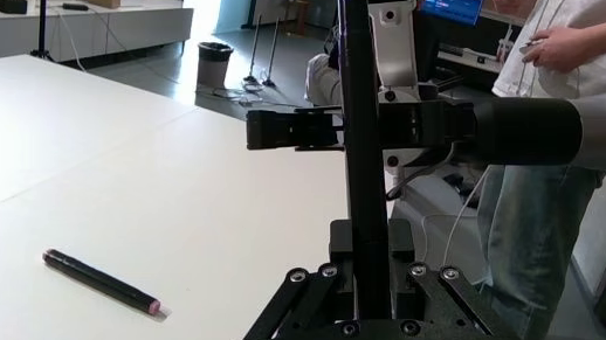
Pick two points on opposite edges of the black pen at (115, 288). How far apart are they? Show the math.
Real span ≈ 14.1 cm
Endpoints: (44, 253), (159, 310)
Span in pixels = √((159 − 44)² + (310 − 253)²) = 128 px
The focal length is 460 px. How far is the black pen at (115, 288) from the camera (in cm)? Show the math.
Depth = focal length × real span / span in pixels = 460 × 14.1 / 128 = 50.7 cm
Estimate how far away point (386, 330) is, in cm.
12.8
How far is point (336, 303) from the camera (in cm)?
15.6
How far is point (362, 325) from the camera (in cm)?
12.9
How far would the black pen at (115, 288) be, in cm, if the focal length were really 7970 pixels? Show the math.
Depth = focal length × real span / span in pixels = 7970 × 14.1 / 128 = 877.9 cm
